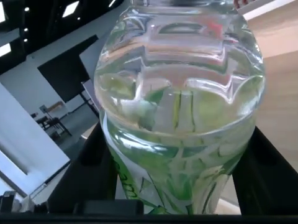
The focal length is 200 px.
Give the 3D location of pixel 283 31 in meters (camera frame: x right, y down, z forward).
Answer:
(0.388, -0.230, 0.571)

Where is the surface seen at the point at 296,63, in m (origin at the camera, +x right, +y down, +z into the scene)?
(0.388, -0.127, 0.519)

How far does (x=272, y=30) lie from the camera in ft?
1.943

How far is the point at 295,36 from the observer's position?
55.5cm

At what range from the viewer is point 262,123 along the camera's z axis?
40.8 centimetres

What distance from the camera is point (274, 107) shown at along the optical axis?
0.427 m

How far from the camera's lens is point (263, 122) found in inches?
16.05

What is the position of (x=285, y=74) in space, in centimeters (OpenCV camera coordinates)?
(35.1, -9.6, 50.8)

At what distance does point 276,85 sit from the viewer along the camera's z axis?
488 mm

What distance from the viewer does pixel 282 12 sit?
0.539 meters

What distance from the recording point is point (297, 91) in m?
0.427

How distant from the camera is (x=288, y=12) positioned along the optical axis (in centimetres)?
53.1
